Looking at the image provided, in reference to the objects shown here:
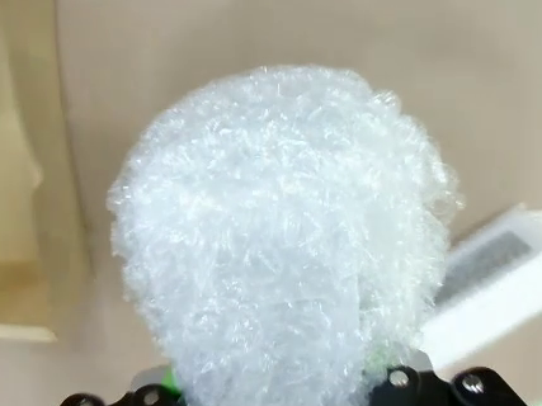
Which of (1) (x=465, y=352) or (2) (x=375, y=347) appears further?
(1) (x=465, y=352)

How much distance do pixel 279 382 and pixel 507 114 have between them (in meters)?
0.321

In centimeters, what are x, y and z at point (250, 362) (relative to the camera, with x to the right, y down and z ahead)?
(-0.5, 3.6, 10.0)

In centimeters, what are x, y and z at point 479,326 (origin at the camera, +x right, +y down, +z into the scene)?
(15.7, 9.4, 31.7)

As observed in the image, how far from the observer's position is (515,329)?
417 mm

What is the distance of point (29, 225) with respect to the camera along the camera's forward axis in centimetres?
35.3

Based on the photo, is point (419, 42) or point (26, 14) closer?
point (26, 14)

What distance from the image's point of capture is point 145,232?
100 millimetres

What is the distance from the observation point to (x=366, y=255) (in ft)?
0.329

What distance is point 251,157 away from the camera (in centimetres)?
9.7

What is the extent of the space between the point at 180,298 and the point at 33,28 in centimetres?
24.5

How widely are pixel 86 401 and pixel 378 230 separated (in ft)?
0.265

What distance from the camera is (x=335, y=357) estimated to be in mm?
100

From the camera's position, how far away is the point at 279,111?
103mm

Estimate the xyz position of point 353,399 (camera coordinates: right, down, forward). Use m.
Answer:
(0.020, 0.047, 0.102)

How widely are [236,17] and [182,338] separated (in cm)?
25.7

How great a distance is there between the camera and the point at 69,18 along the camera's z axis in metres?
0.296

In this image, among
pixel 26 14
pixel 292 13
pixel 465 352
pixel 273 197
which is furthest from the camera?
pixel 465 352

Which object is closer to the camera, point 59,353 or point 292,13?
point 292,13

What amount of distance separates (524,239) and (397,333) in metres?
0.273

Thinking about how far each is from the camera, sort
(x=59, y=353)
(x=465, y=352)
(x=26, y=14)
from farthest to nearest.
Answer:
(x=59, y=353) → (x=465, y=352) → (x=26, y=14)

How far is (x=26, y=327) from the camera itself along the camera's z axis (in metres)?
0.285

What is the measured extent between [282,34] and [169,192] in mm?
241
